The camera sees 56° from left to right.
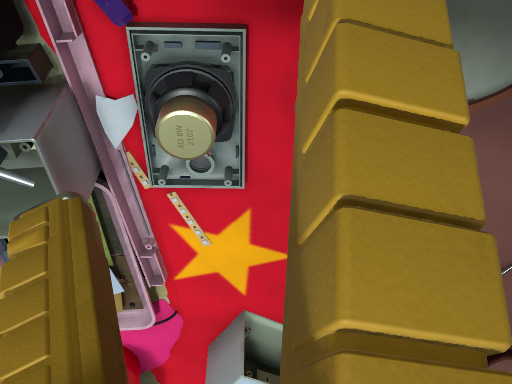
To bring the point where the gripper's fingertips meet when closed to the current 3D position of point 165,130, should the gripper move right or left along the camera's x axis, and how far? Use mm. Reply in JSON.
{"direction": "left", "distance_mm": 74}

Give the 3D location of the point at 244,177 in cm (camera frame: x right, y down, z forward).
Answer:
(-1.1, -1.4, 46.8)

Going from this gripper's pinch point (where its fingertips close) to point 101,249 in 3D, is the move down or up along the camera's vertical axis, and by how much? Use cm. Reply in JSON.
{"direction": "down", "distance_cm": 2.5}

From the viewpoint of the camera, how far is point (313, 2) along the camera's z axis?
0.076 m

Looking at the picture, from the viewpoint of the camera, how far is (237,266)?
0.568 meters

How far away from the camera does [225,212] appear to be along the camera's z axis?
20.14 inches

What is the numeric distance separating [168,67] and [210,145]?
0.073 metres

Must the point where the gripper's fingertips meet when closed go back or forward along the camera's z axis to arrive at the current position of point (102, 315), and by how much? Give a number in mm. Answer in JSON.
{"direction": "back", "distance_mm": 32}

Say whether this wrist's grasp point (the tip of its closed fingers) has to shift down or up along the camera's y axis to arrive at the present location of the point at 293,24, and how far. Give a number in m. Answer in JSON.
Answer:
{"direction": "up", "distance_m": 0.125}

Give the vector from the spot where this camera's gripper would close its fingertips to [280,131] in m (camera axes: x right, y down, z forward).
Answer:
(0.020, -0.048, 0.308)

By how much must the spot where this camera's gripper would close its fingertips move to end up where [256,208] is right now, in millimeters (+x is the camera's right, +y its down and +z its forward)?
(-3, 26, 369)

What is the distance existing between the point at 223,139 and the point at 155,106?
0.072m

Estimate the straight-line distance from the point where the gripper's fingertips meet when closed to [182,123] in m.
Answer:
0.244

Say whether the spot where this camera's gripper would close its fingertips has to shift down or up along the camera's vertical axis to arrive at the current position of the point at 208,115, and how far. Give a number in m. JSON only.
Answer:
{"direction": "up", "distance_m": 0.051}

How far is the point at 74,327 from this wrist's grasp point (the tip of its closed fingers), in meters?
0.068

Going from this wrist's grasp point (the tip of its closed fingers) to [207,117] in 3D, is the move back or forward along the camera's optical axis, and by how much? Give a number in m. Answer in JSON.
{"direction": "forward", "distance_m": 0.234}

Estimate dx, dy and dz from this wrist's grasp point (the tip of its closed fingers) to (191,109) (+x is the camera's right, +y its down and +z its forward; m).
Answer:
(-0.052, -0.054, 0.228)

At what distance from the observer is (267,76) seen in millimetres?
413

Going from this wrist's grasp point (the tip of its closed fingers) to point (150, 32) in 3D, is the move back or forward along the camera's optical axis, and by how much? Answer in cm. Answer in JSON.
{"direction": "forward", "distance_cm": 23.4}

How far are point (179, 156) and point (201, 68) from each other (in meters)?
0.074
